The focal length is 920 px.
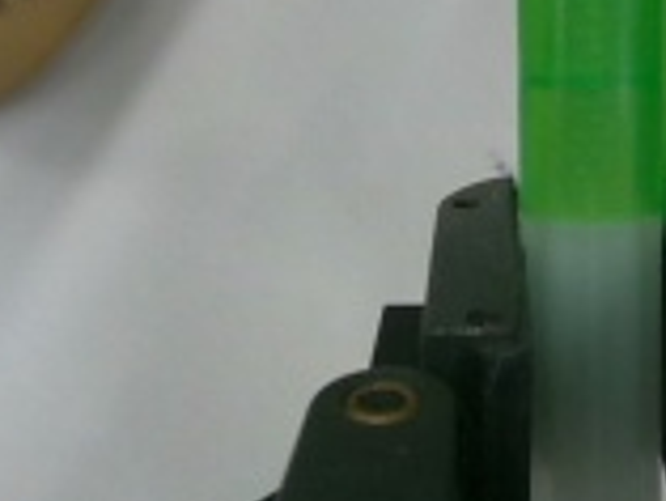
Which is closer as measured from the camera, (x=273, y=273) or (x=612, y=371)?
(x=612, y=371)

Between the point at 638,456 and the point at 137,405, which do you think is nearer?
the point at 638,456

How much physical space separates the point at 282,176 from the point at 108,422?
63 millimetres

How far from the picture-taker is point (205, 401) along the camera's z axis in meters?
0.200

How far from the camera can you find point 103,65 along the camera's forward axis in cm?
23.0

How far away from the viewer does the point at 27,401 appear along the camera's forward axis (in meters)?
0.207

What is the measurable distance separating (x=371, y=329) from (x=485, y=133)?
0.169 feet

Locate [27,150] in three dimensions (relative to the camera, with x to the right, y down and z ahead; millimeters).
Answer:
(-69, -23, 226)

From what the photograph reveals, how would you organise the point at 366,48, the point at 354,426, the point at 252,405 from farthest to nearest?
the point at 366,48, the point at 252,405, the point at 354,426

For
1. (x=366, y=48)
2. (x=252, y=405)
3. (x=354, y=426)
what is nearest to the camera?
(x=354, y=426)

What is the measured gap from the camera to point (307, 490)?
6.3 cm

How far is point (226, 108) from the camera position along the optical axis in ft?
0.724

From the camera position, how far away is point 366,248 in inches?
8.03

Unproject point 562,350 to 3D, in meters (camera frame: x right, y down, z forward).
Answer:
(0.021, 0.009, 0.082)

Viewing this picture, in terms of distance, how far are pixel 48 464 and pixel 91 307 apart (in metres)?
0.033

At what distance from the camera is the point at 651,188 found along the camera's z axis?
0.244 ft

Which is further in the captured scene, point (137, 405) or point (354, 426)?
point (137, 405)

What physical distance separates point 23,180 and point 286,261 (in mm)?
65

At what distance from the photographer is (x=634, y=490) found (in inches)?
3.18

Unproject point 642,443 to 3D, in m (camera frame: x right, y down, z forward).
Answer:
(0.028, 0.017, 0.080)

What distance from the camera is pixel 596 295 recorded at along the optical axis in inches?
3.09
